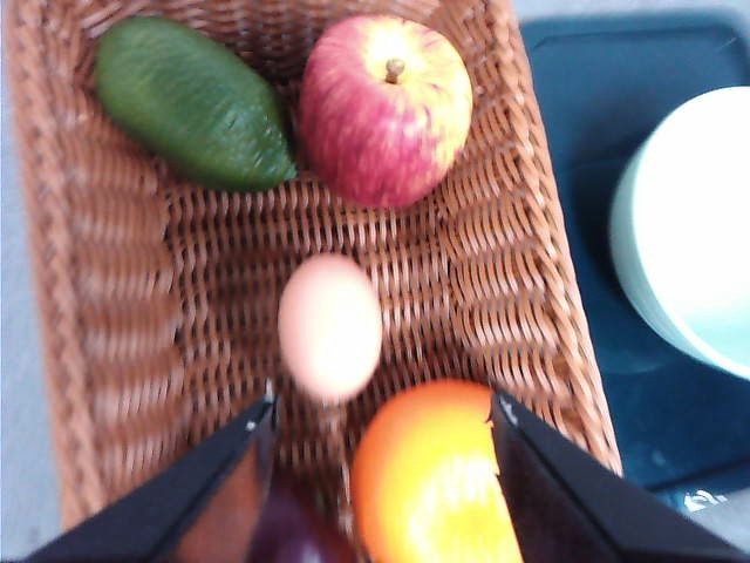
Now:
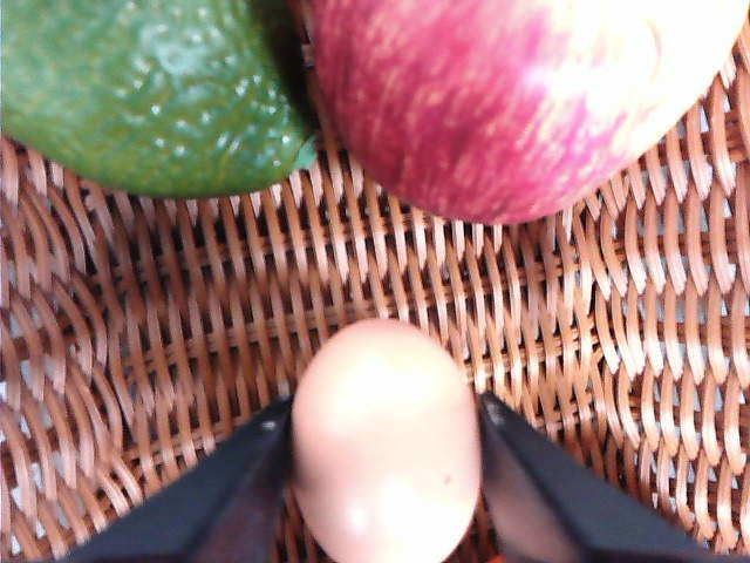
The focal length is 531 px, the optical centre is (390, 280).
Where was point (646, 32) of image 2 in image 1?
[424, 109]
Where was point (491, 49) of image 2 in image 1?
[367, 111]
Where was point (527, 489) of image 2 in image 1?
on the gripper
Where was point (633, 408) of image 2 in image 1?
[471, 327]
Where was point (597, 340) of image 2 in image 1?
[452, 291]
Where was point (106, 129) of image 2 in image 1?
[208, 143]
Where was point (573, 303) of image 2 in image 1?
[438, 269]
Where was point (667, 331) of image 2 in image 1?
[481, 274]
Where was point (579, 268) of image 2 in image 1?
[439, 249]
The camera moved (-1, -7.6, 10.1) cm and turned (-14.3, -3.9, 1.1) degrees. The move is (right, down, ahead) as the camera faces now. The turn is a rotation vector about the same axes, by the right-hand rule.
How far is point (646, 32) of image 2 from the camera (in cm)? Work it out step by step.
Same point in image 1: (424, 109)
Lens distortion: small
With the camera's turn undone = (424, 109) rotated by (14.3, 3.9, -1.1) degrees = (462, -57)
Parallax in x = 462 - 646 = -184 px
Pixels from centre = 462 - 390 = 72 px
Depth = (focal length · move right - pixels from centre · move ahead) / parallax = (531 · (-1) - 72 · 10.1) / (-184) = (-531 - 727.2) / (-184) = -1258.2 / (-184) = 6.8 cm
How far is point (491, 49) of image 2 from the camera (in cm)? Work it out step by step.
Same point in image 1: (367, 111)
Lens distortion: small
With the camera's turn undone = (367, 111) rotated by (14.3, 3.9, -1.1) degrees = (398, -51)
Parallax in y = -51 - 49 = -100 px
Pixels from centre = -51 - 280 = -331 px
Depth = (focal length · move down - pixels from centre · move ahead) / parallax = (531 · (-7.6) - (-331) · 10.1) / (-100) = (-4035.6 - (-3343.1)) / (-100) = -692.5 / (-100) = 6.9 cm
